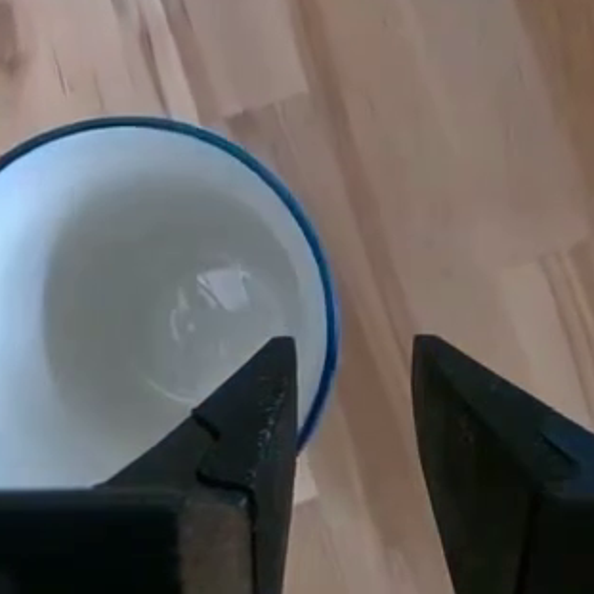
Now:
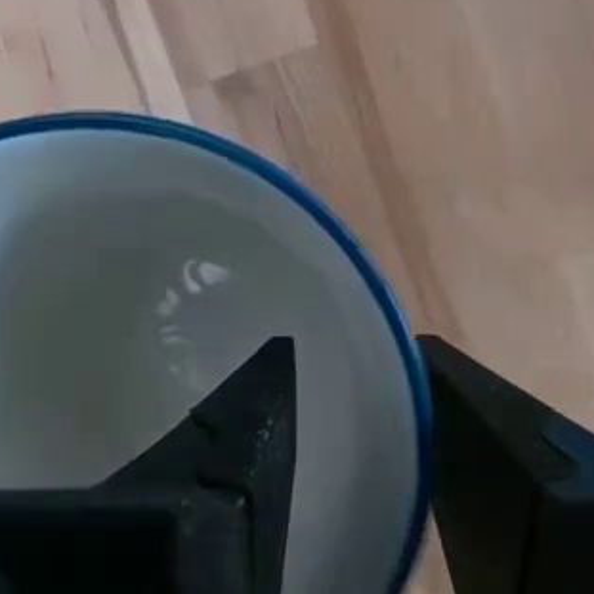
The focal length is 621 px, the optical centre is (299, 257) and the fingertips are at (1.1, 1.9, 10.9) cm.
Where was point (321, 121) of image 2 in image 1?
[309, 151]
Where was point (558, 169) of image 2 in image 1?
[497, 196]
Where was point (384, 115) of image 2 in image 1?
[359, 148]
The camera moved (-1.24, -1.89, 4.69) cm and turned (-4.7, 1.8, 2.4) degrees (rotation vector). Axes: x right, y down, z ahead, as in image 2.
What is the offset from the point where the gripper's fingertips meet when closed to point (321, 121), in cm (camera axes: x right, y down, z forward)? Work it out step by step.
In image 1: (309, 151)
Lens distortion: small
Without the rotation = (309, 151) rotated by (4.7, -1.8, -2.4) degrees = (284, 98)
Disparity in x = 284 − 321 = -37 px
Pixels from centre = 284 − 299 = -15 px
Depth = (focal length × move right − pixels from centre × move ahead) / disparity = (621 × (-1.24) − (-15) × 4.69) / (-37) = (-770.04 − (-70.35)) / (-37) = -699.69 / (-37) = 18.9 cm
Right of the camera = (x − centre x) × depth / focal length = (321 − 299) × 18.9 / 621 = 0.7 cm
Down from the camera = (y − centre y) × depth / focal length = (121 − 257) × 18.9 / 621 = -4.1 cm
From the fingertips = (right, down, depth) − fingertips = (0.7, -4.1, 18.9) − (1.1, 1.9, 10.9) = (-0.4, -6.0, 8.0) cm
Is that point where the fingertips would close? no
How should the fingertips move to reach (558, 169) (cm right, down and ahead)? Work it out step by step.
In image 1: (497, 196)
Lens distortion: small
Without the rotation = (497, 196) rotated by (4.7, -1.8, -2.4) degrees = (474, 137)
Disparity in x = 474 − 558 = -84 px
Pixels from centre = 474 − 299 = 175 px
Depth = (focal length × move right − pixels from centre × move ahead) / disparity = (621 × (-1.24) − 175 × 4.69) / (-84) = (-770.04 − 820.75) / (-84) = -1590.79 / (-84) = 18.9 cm
Right of the camera = (x − centre x) × depth / focal length = (558 − 299) × 18.9 / 621 = 7.9 cm
Down from the camera = (y − centre y) × depth / focal length = (169 − 257) × 18.9 / 621 = -2.7 cm
From the fingertips = (right, down, depth) − fingertips = (7.9, -2.7, 18.9) − (1.1, 1.9, 10.9) = (6.8, -4.6, 8.0) cm
Is that point where the fingertips would close? no
